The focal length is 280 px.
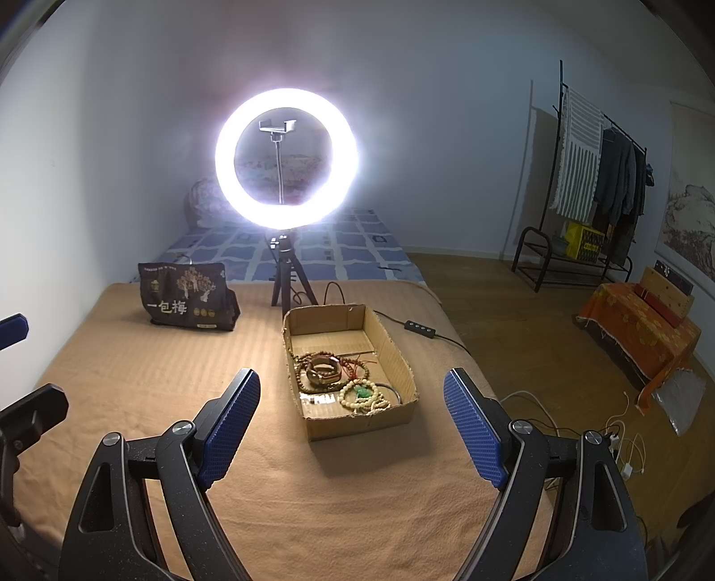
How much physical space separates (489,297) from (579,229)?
103.3 centimetres

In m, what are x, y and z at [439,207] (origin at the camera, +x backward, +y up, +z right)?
(-1.794, 0.628, 0.618)

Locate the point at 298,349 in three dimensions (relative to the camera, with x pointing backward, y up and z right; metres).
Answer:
(-0.513, -0.100, -0.103)

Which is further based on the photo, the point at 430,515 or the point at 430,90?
the point at 430,90

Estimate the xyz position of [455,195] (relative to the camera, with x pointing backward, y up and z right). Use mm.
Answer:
(-1755, 721, 733)

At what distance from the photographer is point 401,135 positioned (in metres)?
1.516

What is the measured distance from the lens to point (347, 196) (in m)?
1.696

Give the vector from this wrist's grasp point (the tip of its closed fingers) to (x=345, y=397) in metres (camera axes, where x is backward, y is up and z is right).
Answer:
(-0.289, -0.124, -0.012)

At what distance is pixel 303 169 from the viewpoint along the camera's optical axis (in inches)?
44.69

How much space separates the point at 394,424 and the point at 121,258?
94.2cm

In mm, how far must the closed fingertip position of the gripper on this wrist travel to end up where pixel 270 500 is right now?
276

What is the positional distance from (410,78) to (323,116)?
148.8 cm

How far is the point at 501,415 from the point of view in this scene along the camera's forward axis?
7.5 centimetres

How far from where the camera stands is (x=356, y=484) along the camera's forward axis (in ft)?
0.976

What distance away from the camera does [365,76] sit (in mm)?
1289

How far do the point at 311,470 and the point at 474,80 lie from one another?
2183 mm

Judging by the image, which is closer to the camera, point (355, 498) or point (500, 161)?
point (355, 498)

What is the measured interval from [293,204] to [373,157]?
1.338 meters

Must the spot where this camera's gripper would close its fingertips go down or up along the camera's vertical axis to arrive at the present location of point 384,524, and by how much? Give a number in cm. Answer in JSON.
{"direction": "down", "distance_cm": 24.0}

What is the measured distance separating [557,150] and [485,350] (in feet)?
4.695

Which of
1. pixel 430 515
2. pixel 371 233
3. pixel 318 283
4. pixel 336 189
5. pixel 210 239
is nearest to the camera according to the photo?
pixel 430 515

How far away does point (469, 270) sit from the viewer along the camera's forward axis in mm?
1790

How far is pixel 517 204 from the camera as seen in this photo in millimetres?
1820

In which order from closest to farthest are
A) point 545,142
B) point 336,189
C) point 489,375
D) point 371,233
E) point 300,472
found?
point 300,472 < point 336,189 < point 489,375 < point 371,233 < point 545,142

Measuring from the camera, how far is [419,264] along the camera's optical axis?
1.795m

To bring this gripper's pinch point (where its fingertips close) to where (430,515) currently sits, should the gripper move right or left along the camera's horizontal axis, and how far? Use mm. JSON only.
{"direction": "right", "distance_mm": 98}

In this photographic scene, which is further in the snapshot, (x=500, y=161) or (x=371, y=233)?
(x=500, y=161)
